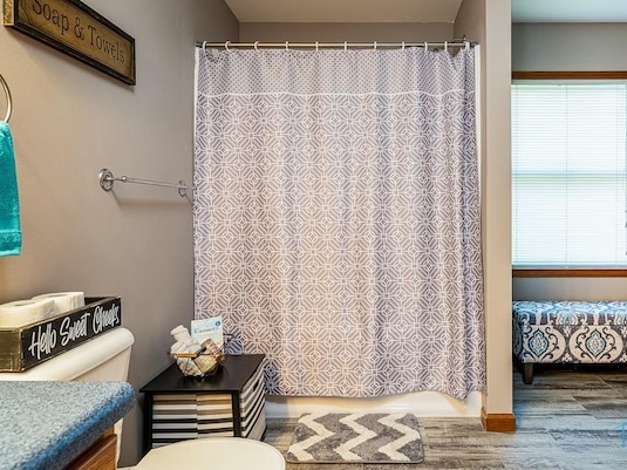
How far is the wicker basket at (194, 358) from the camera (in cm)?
206.6
